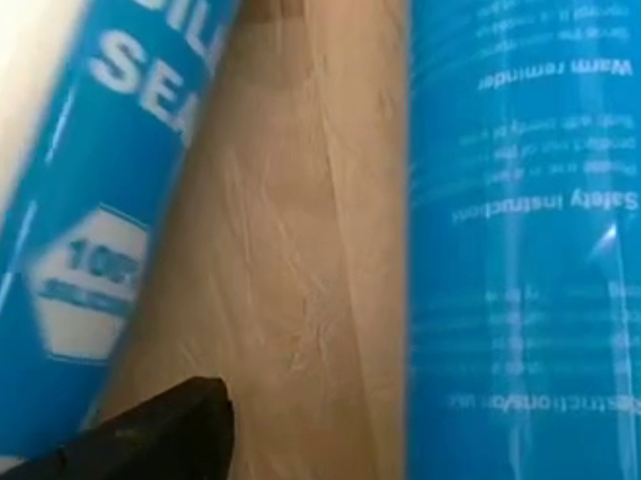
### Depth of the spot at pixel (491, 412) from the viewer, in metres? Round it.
roughly 0.07 m

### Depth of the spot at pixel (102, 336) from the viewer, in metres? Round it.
roughly 0.09 m

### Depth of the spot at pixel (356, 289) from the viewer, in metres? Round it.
roughly 0.11 m

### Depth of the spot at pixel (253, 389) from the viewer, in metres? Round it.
roughly 0.11 m

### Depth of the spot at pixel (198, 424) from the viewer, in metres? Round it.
roughly 0.09 m

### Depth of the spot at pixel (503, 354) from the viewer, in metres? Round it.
roughly 0.07 m

